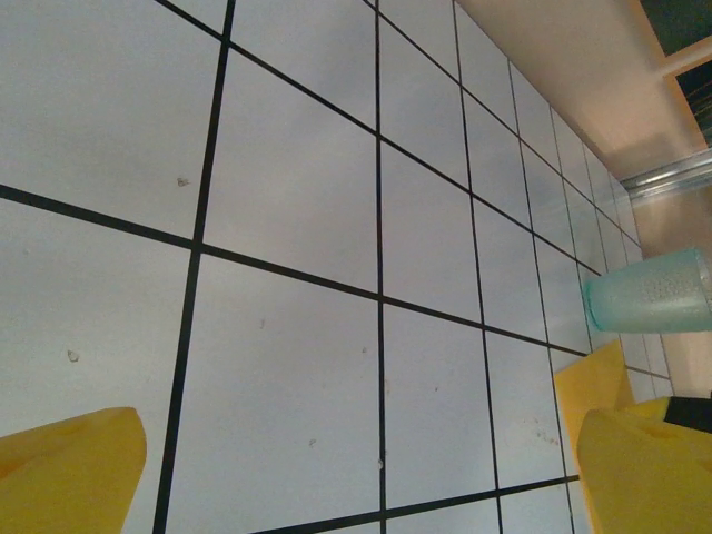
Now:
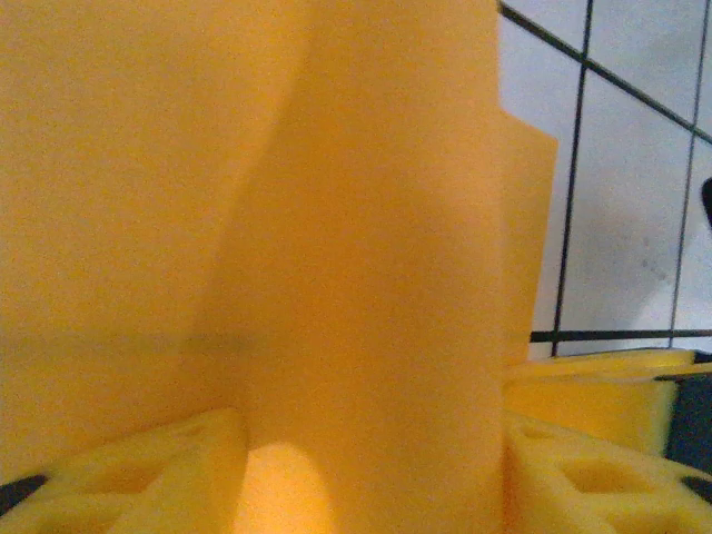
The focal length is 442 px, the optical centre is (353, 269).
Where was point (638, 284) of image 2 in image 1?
[537, 449]
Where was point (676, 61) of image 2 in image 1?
[529, 310]
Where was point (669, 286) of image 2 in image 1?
[557, 446]
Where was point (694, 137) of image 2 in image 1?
[549, 348]
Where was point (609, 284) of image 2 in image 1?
[521, 452]
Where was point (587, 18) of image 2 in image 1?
[480, 304]
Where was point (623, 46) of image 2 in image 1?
[500, 311]
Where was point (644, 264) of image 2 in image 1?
[539, 434]
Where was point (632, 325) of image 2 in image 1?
[540, 477]
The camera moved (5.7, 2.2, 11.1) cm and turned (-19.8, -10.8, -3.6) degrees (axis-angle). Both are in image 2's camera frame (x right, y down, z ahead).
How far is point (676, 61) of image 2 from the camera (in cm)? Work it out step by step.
Same point in image 1: (529, 310)
Lens distortion: small
With the camera's turn undone = (529, 310) rotated by (19.8, 10.8, 3.6) degrees = (643, 166)
Parallax in y = 166 − 61 = 105 px
Pixels from centre = 166 − 269 = -103 px
Depth = (focal length × move down − pixels from centre × move ahead) / parallax = (442 × 2.2 − (-103) × 11.1) / 105 = (972.4 − (-1143.3)) / 105 = 2115.7 / 105 = 20.1 cm
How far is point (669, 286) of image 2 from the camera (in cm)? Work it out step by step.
Same point in image 1: (557, 446)
Lens distortion: small
With the camera's turn undone = (557, 446) rotated by (19.8, 10.8, 3.6) degrees = (639, 309)
Parallax in x = 639 − 669 = -30 px
Pixels from centre = 639 − 353 = 286 px
Depth = (focal length × move right − pixels from centre × move ahead) / parallax = (442 × 5.7 − 286 × 11.1) / (-30) = (2519.4 − 3174.6) / (-30) = -655.2 / (-30) = 21.8 cm
